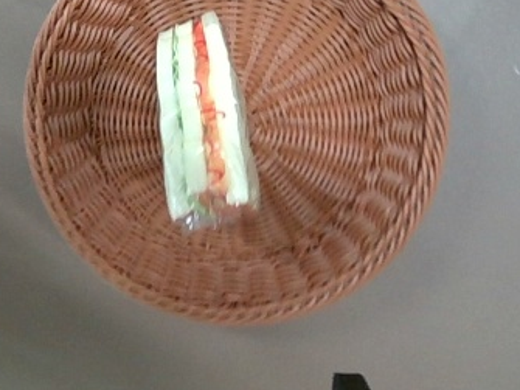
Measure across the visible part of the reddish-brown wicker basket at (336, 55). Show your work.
True span ≈ 28.9 cm
Opposite edges: (29, 71), (443, 154)
Span in the image = √((443 - 29)² + (154 - 71)²) = 422 px
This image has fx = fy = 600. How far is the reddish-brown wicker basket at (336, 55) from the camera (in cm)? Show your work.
Distance = focal length × true span / span in the image = 600 × 28.9 / 422 = 41.1 cm
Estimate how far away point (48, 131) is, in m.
0.44
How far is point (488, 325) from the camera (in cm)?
49.5
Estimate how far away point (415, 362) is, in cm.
51.0
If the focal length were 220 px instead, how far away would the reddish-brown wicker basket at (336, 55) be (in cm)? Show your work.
Distance = focal length × true span / span in the image = 220 × 28.9 / 422 = 15.1 cm
